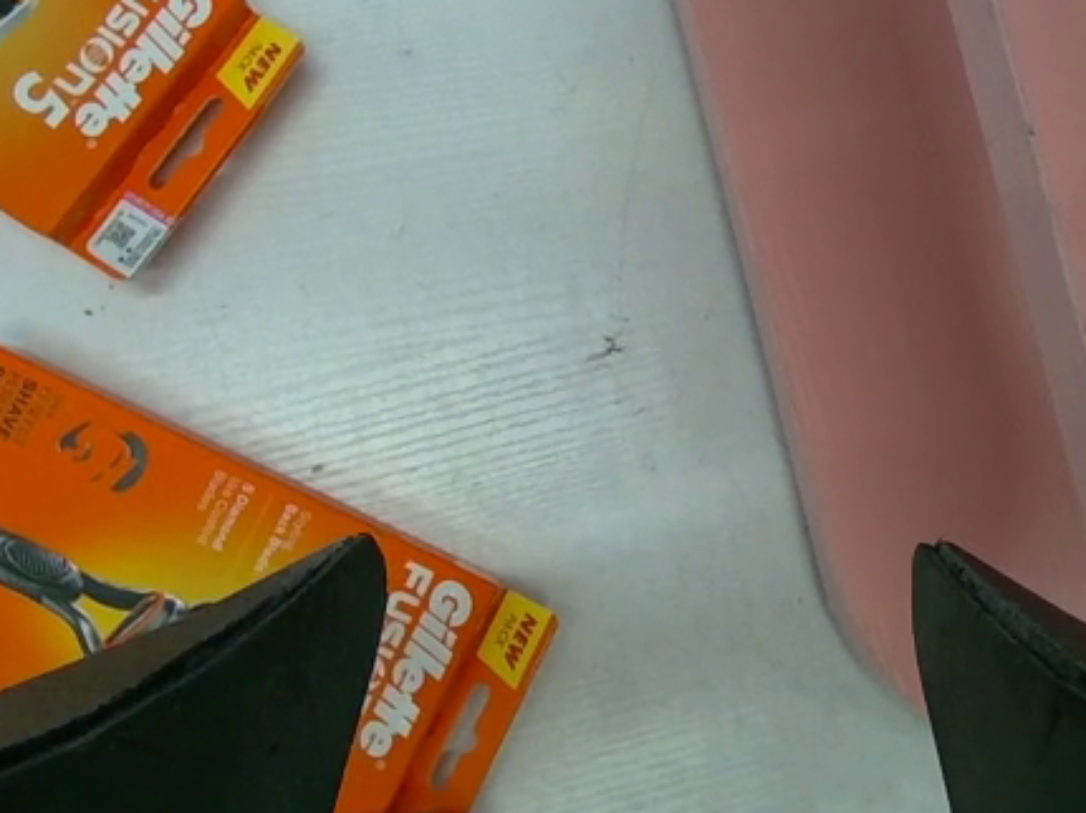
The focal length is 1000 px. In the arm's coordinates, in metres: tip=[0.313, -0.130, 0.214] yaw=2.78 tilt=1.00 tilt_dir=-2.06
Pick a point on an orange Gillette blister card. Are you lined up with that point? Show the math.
Orange Gillette blister card: pixel (74, 66)
Going straight down, the gripper lands at: (569, 550)
Offset right in the picture ~ -0.158 m
Offset up in the picture ~ 0.147 m
Picture right, in the arm's axes = (cos(yaw), sin(yaw)) = (cos(2.78), sin(2.78)) = (-0.935, 0.354)
Picture up, in the arm's axes = (-sin(yaw), cos(yaw)) = (-0.354, -0.935)
Move = offset right * picture right + offset up * picture up = -0.158 * (-0.935, 0.354) + 0.147 * (-0.354, -0.935) = (0.096, -0.193) m
New position = tip + move = (0.313, -0.130) + (0.096, -0.193) = (0.409, -0.323) m
Length of the move = sqrt(0.096**2 + (-0.193)**2) = 0.216 m
Lined up (within 0.02 m)? 0.216 >= 0.02, so no
